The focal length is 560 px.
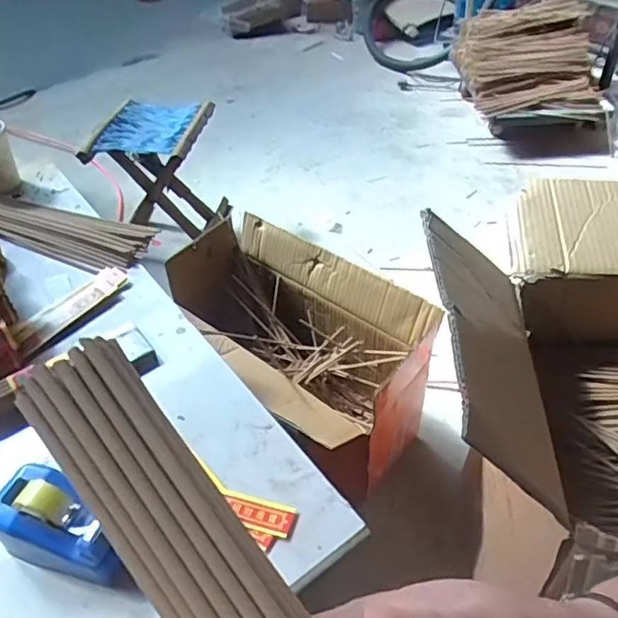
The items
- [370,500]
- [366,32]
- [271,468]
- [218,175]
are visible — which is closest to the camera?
[271,468]

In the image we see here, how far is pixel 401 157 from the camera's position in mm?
1682

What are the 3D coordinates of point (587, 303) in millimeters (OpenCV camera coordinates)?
(335, -6, 669)

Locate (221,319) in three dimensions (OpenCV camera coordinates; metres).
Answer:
(-0.145, 0.018, 0.924)

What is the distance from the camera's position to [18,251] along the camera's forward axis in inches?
27.68

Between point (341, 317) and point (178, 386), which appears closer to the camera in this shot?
point (178, 386)

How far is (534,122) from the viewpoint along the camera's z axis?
1.555m

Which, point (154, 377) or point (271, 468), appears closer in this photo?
point (271, 468)

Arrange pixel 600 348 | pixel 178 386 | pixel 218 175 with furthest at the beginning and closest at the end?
pixel 218 175 > pixel 600 348 > pixel 178 386

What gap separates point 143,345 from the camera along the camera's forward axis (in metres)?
0.573

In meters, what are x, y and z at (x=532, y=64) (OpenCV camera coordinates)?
(0.666, -0.730, 1.657)

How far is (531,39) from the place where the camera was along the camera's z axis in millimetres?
1722

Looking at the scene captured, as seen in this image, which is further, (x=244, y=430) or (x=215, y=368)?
(x=215, y=368)

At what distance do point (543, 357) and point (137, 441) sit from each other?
0.612m

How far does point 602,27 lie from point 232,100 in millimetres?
1425

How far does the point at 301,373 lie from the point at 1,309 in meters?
0.487

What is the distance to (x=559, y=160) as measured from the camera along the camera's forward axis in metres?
1.565

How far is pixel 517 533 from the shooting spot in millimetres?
565

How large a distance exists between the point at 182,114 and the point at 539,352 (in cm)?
100.7

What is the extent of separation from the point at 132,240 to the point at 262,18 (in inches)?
87.40

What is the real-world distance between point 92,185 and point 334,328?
3.930 feet

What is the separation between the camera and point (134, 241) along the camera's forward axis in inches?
27.47

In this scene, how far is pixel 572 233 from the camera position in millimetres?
677
